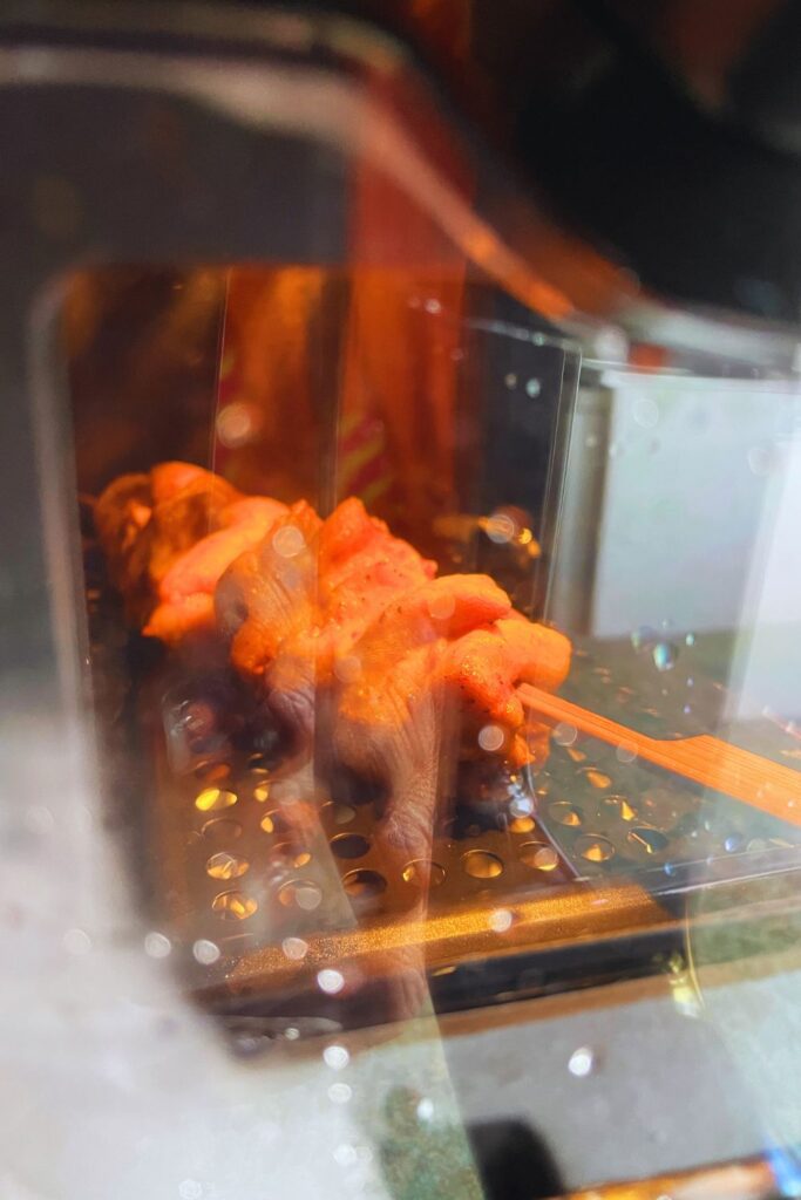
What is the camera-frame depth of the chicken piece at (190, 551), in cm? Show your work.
Edges: (223, 478), (129, 617)
Actual size parallel to the image plane ≈ 4.4 cm
Size in the image = sqrt((223 - 129)^2 + (617 - 478)^2) = 168 px
Focal length ≈ 990 px
Depth = focal length * actual size / size in the image = 990 * 4.4 / 168 = 25.9 cm
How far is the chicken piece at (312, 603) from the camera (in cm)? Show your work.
Edges: (378, 521), (246, 677)
Actual size parallel to the image plane ≈ 4.7 cm
Size in the image = sqrt((378 - 246)^2 + (677 - 521)^2) = 204 px
Depth = focal length * actual size / size in the image = 990 * 4.7 / 204 = 22.8 cm
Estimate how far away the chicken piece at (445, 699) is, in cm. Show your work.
Edges: (383, 822), (570, 643)
Actual size parallel to the image plane ≈ 5.6 cm
Size in the image = sqrt((570 - 383)^2 + (822 - 643)^2) = 259 px
Depth = focal length * actual size / size in the image = 990 * 5.6 / 259 = 21.4 cm
